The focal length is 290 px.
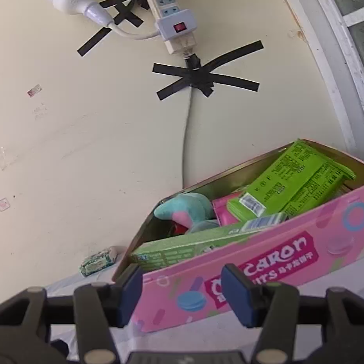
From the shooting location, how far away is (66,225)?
56.7 cm

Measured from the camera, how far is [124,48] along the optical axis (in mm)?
503

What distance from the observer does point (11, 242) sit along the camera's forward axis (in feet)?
1.864

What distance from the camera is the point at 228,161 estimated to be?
55.7 centimetres

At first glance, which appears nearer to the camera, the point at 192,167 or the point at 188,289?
the point at 188,289

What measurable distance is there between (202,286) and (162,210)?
0.224m

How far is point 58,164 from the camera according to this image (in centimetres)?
54.1

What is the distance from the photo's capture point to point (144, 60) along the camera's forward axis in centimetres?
51.0

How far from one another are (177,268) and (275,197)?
124mm

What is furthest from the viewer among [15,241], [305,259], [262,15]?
[15,241]

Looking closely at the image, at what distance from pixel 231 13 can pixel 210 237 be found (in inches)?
17.59

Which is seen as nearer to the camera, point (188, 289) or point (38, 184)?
point (188, 289)

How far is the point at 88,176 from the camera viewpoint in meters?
0.549

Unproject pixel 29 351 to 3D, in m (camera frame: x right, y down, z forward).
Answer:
(-0.035, 0.038, 0.051)

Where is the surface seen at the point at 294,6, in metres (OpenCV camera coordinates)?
(0.221, -0.356, 0.472)

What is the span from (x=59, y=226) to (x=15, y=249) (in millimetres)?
137

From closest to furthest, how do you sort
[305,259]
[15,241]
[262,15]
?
[305,259] → [262,15] → [15,241]

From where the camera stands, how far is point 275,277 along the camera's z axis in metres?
0.243

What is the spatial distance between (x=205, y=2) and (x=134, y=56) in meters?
0.177

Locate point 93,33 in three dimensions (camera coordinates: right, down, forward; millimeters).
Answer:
(-171, -291, 492)

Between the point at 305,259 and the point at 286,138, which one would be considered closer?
the point at 305,259

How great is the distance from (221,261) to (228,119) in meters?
0.355

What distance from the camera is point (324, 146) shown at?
1.269ft
